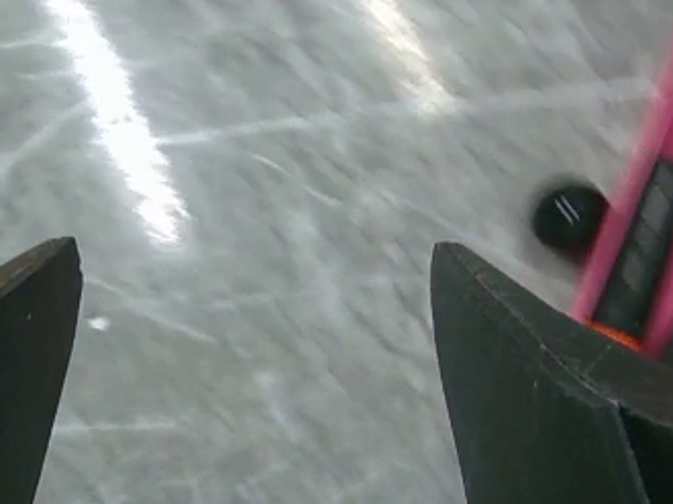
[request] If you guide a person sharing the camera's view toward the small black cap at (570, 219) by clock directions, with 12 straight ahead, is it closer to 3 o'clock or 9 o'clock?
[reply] 3 o'clock
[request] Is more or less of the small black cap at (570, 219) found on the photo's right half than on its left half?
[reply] More
